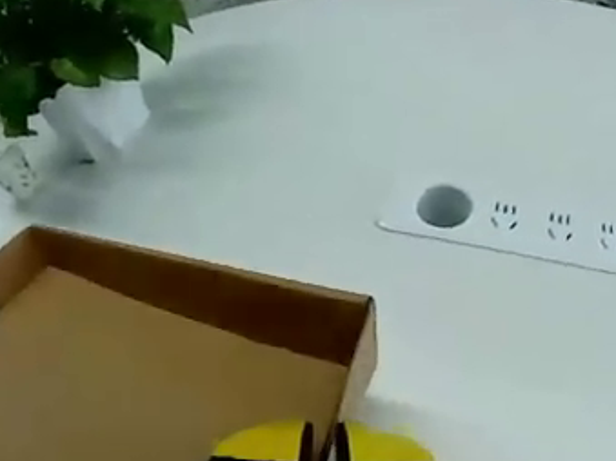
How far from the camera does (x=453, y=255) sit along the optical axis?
0.794ft

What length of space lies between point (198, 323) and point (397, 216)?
16.1 centimetres

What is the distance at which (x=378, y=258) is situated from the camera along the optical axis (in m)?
0.26

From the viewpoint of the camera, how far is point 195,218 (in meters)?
0.34

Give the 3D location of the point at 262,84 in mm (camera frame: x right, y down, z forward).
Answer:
(-61, -194, 480)

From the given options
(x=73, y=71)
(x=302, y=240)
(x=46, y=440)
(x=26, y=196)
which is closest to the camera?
(x=46, y=440)

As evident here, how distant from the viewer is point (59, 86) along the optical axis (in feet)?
1.21

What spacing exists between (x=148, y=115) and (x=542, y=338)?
1.806 feet

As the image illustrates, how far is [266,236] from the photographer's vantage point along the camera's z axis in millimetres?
298

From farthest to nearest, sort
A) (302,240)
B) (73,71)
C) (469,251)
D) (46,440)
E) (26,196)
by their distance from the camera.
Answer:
(26,196) > (73,71) > (302,240) > (469,251) > (46,440)

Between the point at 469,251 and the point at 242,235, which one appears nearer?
the point at 469,251

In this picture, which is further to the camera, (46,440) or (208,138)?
(208,138)

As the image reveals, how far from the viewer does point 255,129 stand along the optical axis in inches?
16.01

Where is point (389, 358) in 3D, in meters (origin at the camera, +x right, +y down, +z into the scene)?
(0.047, 0.074, 0.210)

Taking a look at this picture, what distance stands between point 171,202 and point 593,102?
1.471 feet

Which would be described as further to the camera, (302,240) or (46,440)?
(302,240)

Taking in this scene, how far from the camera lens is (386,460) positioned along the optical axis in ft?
0.27

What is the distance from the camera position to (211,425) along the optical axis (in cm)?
14.2

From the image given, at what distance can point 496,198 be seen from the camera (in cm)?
26.1

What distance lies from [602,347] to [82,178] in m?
0.59

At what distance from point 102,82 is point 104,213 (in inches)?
6.95

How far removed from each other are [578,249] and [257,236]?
0.24 meters

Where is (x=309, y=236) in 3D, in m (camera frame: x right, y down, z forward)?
(0.001, 0.005, 0.286)
